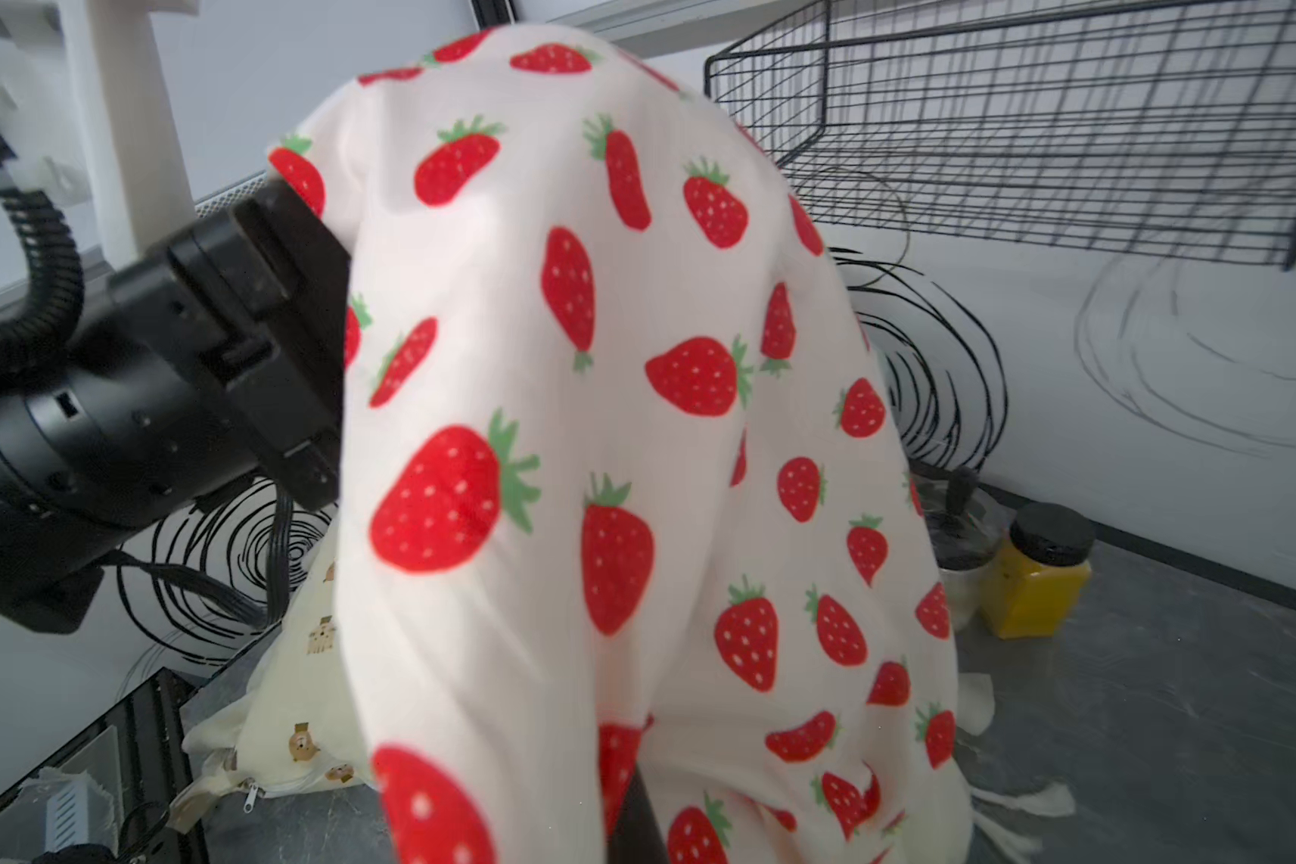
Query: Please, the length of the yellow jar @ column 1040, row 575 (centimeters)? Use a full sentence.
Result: At full length, the yellow jar @ column 1040, row 575 measures close to 10.8 cm.
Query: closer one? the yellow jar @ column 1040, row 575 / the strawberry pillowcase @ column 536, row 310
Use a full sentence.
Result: Of the two, the yellow jar @ column 1040, row 575 and the strawberry pillowcase @ column 536, row 310, the one nearest the camera is the strawberry pillowcase.
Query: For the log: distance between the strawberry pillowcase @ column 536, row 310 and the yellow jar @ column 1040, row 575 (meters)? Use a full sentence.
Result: Between the strawberry pillowcase @ column 536, row 310 and the yellow jar @ column 1040, row 575, the distance is 0.441 m.
